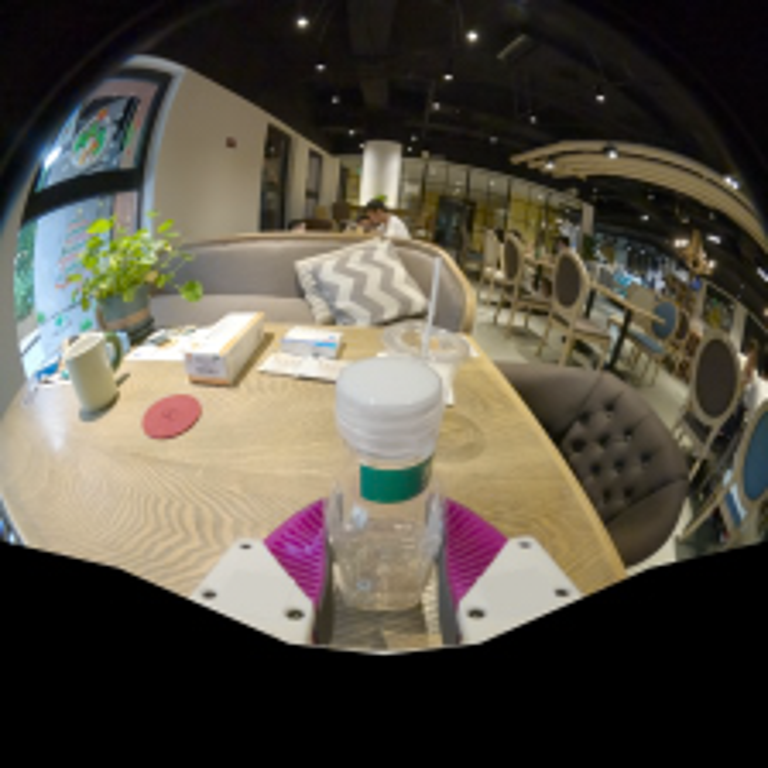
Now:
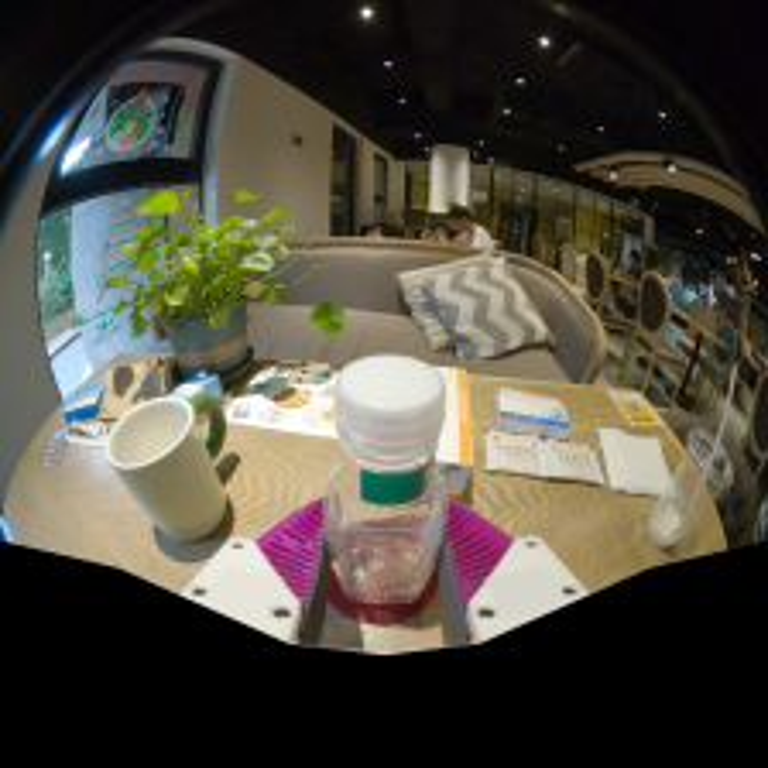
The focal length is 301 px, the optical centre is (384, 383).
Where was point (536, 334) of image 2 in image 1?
[413, 305]
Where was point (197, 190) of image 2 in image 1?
[137, 196]
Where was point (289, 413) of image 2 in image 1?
[163, 351]
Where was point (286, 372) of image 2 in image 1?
[170, 331]
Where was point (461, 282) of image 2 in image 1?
[344, 265]
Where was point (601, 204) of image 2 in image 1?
[537, 193]
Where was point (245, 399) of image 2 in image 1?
[142, 347]
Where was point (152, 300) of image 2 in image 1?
[93, 288]
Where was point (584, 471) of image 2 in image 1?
[336, 374]
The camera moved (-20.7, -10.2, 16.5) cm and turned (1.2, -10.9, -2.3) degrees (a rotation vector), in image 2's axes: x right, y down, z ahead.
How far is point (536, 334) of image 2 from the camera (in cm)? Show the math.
Match in image 1: (413, 305)
Lens distortion: too large to triangulate
Depth by eye ≈ 100.2 cm
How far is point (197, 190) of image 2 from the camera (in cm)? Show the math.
Match in image 1: (137, 196)
Lens distortion: too large to triangulate
Depth by eye ≈ 121.2 cm
